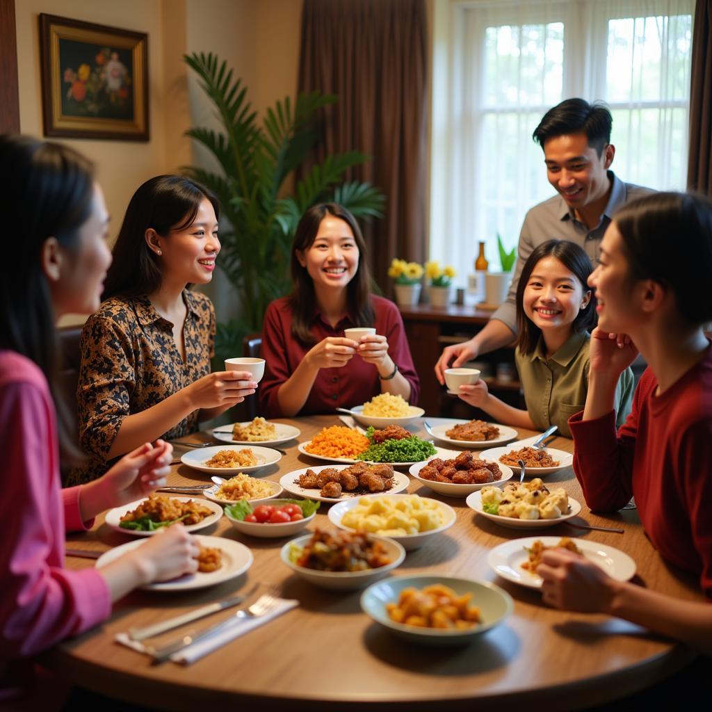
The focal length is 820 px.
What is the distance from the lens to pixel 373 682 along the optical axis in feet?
3.88

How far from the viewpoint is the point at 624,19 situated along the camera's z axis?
4664mm

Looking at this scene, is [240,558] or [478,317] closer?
[240,558]

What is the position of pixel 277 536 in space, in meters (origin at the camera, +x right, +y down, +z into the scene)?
(-0.16, 0.37, 1.69)

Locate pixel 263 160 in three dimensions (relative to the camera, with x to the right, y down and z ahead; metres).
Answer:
(-0.55, -1.16, 4.85)

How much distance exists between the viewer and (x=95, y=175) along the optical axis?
4.58 feet

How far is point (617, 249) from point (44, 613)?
3.90 ft

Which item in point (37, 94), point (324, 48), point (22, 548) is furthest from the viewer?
point (324, 48)

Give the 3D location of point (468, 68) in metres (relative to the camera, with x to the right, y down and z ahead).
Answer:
(0.71, -1.82, 5.16)

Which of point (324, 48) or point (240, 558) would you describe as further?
point (324, 48)

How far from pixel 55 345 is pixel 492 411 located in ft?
5.37

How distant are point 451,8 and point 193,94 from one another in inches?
66.4

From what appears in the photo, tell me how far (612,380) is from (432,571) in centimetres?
67

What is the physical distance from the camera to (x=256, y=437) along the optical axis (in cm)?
244

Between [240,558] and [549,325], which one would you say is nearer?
[240,558]

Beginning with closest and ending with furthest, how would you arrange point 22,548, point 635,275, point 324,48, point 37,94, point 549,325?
point 22,548
point 635,275
point 549,325
point 37,94
point 324,48

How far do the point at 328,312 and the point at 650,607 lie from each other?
2.04 meters

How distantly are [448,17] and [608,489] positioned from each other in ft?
13.1

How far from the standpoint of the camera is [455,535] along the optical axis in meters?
1.75

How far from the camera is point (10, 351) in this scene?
4.25ft

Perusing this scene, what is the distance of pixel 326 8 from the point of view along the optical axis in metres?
5.13

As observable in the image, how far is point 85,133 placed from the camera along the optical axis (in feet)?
14.9

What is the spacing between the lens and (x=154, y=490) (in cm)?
173
